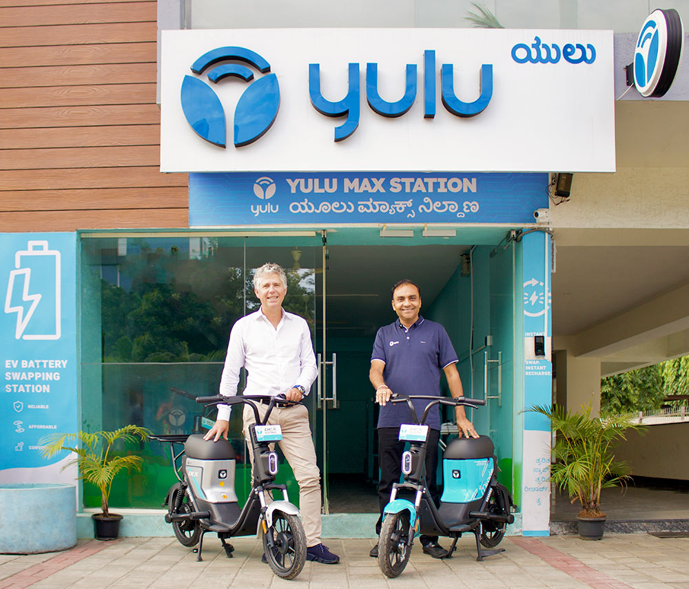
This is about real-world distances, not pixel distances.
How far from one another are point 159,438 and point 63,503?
79 cm

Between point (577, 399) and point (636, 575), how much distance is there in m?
11.9

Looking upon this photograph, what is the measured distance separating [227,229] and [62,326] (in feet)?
5.02

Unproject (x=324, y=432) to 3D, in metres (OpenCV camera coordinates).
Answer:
(-0.17, 1.15, 6.22)

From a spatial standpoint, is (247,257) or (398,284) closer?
(398,284)

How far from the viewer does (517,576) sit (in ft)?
14.7

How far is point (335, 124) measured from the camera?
552 centimetres

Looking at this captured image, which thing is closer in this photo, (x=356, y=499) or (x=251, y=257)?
(x=251, y=257)

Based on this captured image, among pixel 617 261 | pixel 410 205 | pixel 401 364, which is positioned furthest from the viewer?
pixel 617 261

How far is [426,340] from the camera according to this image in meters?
5.13

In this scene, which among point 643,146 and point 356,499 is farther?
point 356,499

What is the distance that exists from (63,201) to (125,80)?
3.69ft

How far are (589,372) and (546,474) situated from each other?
11117 millimetres

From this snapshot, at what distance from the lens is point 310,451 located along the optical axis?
488cm

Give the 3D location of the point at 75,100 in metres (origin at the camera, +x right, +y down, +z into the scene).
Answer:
(-2.22, -1.60, 6.18)

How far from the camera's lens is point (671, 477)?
11.9 m

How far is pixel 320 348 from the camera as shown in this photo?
626 cm

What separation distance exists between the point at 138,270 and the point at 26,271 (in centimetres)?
88

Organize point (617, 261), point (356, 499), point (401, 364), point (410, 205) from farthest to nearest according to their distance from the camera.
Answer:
point (617, 261) → point (356, 499) → point (410, 205) → point (401, 364)

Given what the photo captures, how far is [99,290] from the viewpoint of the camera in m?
6.23

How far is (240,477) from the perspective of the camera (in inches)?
234

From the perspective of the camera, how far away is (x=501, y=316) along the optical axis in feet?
21.5

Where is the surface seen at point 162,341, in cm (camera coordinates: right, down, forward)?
(-149, 38, 613)
